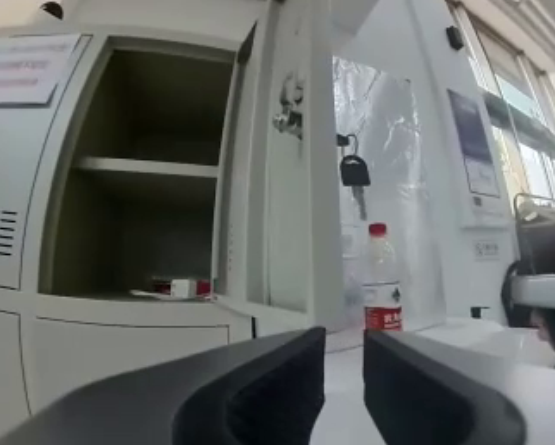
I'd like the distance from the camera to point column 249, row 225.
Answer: 9.5 in
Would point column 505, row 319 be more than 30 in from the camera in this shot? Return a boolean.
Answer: true
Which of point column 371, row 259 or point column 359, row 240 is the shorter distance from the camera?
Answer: point column 371, row 259
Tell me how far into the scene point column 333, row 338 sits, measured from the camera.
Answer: 17.6 in
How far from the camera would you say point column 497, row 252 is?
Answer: 42.8 in
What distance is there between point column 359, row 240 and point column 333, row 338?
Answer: 7.7 in
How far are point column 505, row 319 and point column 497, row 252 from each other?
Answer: 15.0 in
